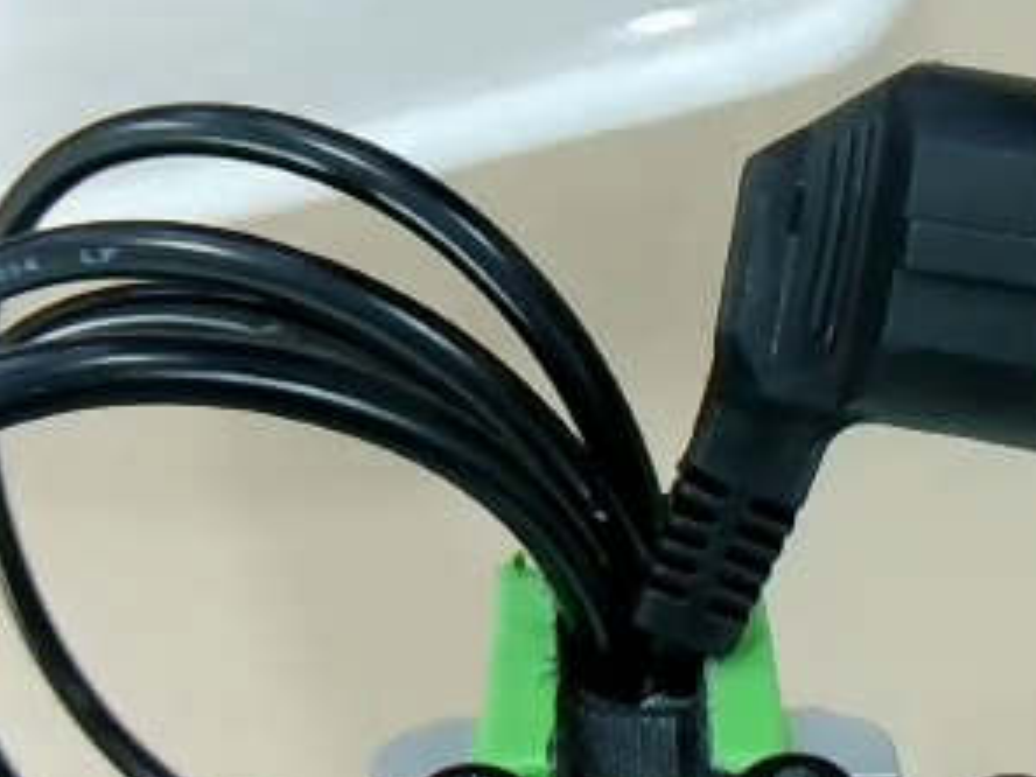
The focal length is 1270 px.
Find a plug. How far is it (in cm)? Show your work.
Pixel: (915, 264)
Endpoints: (764, 152), (938, 432)
Size in the image = sqrt((938 - 764)^2 + (432 - 152)^2) = 330 px
Physical size: about 3.0 cm
Distance from the camera = focal length * physical size / size in the image = 1270 * 3.0 / 330 = 11.5 cm
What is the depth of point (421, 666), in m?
0.404
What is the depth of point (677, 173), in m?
0.375
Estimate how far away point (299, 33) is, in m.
0.376
